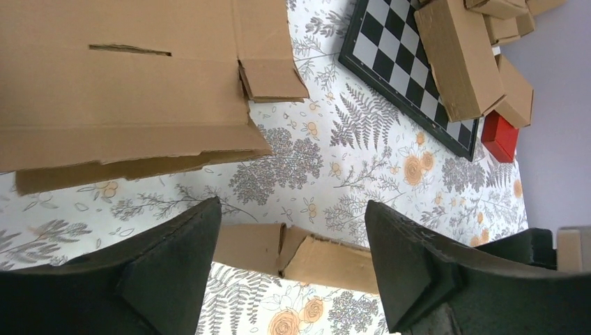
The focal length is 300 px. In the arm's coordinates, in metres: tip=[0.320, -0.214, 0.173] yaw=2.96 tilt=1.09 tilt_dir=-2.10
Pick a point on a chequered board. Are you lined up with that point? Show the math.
Chequered board: at (382, 52)
Going straight down, the gripper lands at: (200, 205)
Gap right in the picture ≈ 0.227 m
Gap up in the picture ≈ 0.206 m
Picture right, in the arm's axes = (cos(yaw), sin(yaw)) = (cos(2.96), sin(2.96)) = (-0.984, 0.181)
Picture up, in the arm's axes = (-sin(yaw), cos(yaw)) = (-0.181, -0.984)
Move = gap right × picture right + gap up × picture up = 0.227 × (-0.984, 0.181) + 0.206 × (-0.181, -0.984) = (-0.261, -0.162) m
Goal = tip + move = (0.320, -0.214) + (-0.261, -0.162) = (0.059, -0.376) m
Length of the move = √((-0.261)² + (-0.162)²) = 0.307 m
Lined up (within 0.02 m)? 0.307 ≥ 0.02, so no
